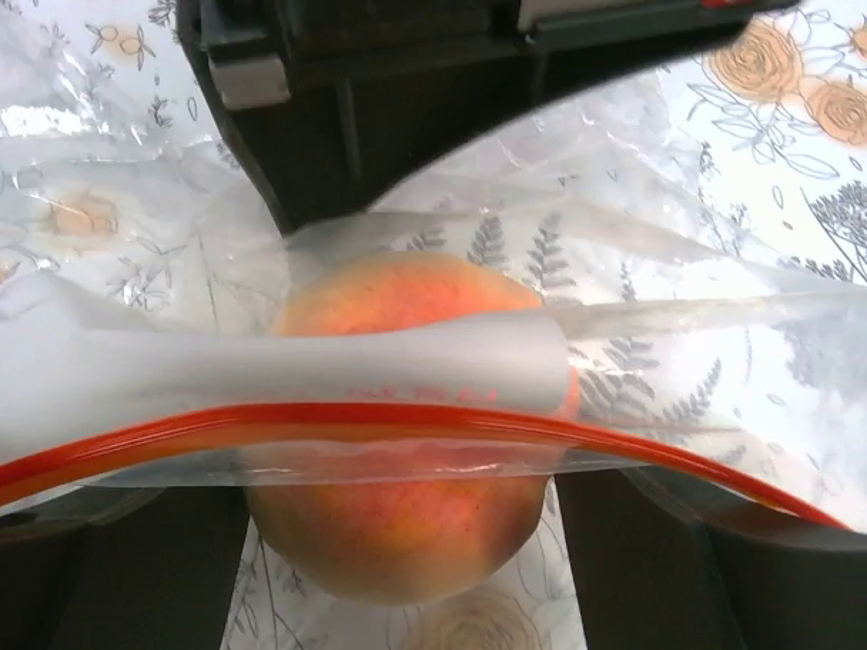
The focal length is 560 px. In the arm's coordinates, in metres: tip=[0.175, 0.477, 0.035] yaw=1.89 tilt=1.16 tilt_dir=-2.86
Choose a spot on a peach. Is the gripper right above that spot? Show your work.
Peach: pixel (377, 542)
Spot straight below the gripper: (405, 420)
Gap right in the image ≈ -0.008 m
Gap up in the image ≈ -0.030 m
Image right, in the arm's axes = (cos(yaw), sin(yaw)) = (cos(1.89), sin(1.89)) = (-0.314, 0.949)
Image up, in the arm's axes = (-sin(yaw), cos(yaw)) = (-0.949, -0.314)
Move = gap right × image right + gap up × image up = -0.008 × (-0.314, 0.949) + (-0.030) × (-0.949, -0.314) = (0.031, 0.002) m
New position = tip + move = (0.175, 0.477) + (0.031, 0.002) = (0.206, 0.479) m
Length of the move = √(0.031² + 0.002²) = 0.031 m
Lined up (within 0.02 m)? 0.031 ≥ 0.02, so no
